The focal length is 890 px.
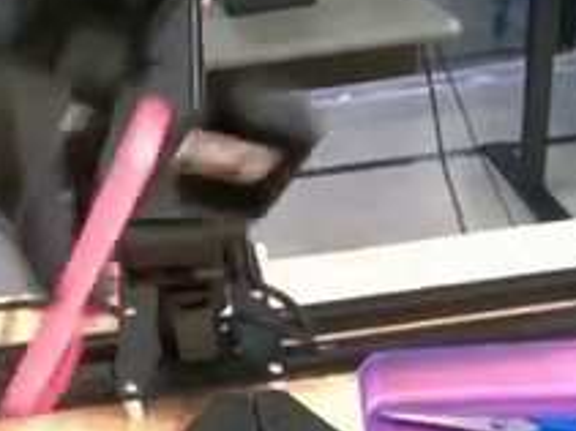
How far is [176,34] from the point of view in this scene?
0.306m

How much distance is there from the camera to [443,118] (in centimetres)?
343.8

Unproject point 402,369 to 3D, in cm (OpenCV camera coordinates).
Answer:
(8.1, 11.2, 65.1)

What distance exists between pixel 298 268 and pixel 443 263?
4.97 inches

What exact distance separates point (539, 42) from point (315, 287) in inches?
85.68

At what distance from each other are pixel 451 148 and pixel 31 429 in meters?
2.718

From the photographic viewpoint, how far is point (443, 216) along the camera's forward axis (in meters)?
2.729

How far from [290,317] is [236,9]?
1.719ft

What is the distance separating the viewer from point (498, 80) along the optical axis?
3752 millimetres

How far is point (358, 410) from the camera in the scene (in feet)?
2.064

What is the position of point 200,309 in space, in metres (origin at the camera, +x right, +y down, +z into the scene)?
(-0.065, 0.069, 0.640)

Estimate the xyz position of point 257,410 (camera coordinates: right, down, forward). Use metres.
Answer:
(-0.004, 0.022, 0.098)

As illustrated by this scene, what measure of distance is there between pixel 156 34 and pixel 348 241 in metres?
2.331

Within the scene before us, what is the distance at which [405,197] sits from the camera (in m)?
2.858

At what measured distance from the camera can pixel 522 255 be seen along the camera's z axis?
31.42 inches

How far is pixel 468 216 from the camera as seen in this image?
107.89 inches

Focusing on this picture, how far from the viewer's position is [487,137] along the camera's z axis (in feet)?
10.627
